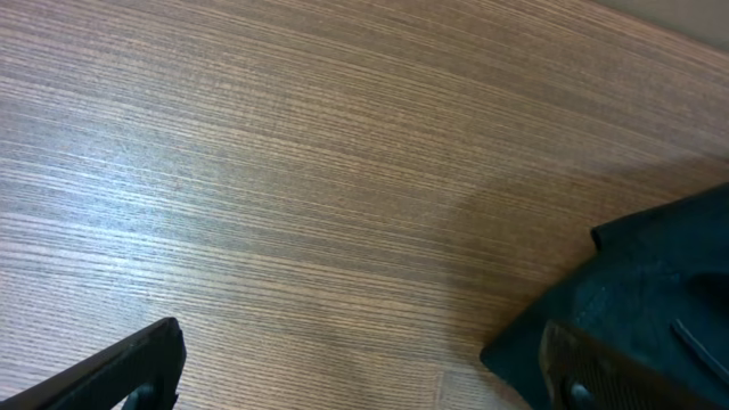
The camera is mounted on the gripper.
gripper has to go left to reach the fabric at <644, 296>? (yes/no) no
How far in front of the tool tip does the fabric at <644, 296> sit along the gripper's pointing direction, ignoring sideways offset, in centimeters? 11.2
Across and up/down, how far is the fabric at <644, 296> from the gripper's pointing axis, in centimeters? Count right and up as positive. [17.8, -8.1]
